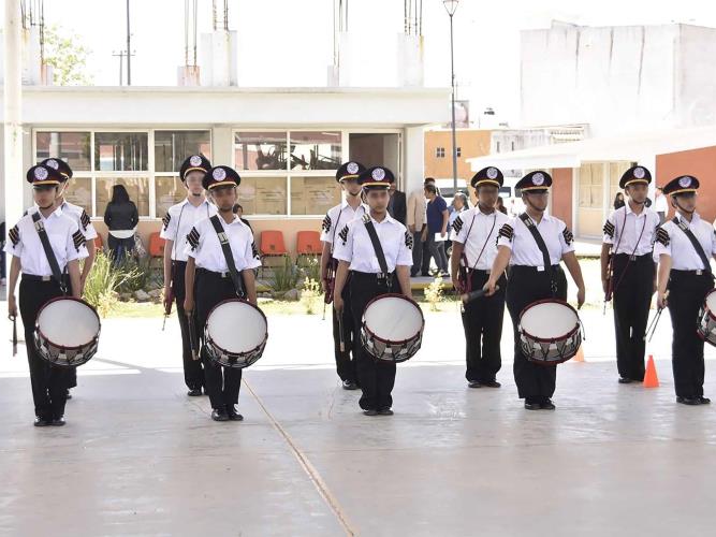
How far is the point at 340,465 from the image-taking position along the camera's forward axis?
781 cm

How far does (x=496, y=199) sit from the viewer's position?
35.8ft

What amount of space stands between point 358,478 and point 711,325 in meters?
3.59

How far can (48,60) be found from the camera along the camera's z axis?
53160 mm

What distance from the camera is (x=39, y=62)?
876 inches

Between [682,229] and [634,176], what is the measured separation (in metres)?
1.06

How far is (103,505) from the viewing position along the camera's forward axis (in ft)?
22.3

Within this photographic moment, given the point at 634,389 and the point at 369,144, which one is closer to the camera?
the point at 634,389

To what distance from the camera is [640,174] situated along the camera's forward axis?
10996mm

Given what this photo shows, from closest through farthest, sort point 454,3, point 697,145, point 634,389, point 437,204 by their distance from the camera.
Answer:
point 634,389 → point 437,204 → point 697,145 → point 454,3

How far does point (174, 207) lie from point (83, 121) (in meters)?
11.6

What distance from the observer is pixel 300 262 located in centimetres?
2132

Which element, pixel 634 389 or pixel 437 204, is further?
pixel 437 204

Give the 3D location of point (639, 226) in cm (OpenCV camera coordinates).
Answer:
(246, -37, 1119)

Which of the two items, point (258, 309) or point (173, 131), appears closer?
point (258, 309)

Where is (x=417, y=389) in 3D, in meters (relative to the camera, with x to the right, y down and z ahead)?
(0.51, 1.04, 11.06)

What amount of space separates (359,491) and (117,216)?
1456cm

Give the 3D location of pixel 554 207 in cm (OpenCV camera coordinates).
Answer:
(697, -215, 4544)

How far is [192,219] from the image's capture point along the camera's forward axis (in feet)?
34.6

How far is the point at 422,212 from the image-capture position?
22599 mm

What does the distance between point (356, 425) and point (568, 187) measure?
116 feet

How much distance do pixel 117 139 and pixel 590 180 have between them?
22.2 metres

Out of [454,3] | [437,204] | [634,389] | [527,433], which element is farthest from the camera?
[454,3]
